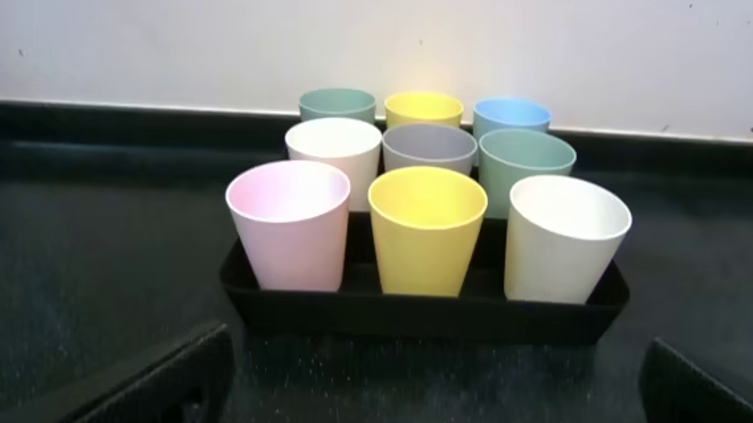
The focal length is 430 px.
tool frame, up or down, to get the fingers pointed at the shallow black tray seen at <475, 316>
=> Down
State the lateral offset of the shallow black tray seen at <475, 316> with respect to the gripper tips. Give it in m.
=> 0.029 m to the right
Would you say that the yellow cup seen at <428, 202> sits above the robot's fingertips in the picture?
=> Yes
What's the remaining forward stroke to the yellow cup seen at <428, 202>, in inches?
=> 8.4 in
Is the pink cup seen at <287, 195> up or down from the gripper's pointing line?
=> Down
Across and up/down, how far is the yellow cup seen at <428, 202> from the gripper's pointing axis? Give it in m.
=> 0.004 m to the left, 0.050 m down
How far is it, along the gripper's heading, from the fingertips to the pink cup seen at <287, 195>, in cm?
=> 19.7 cm
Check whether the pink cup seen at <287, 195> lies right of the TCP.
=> No
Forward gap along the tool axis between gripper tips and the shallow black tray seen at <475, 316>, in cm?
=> 15.1 cm
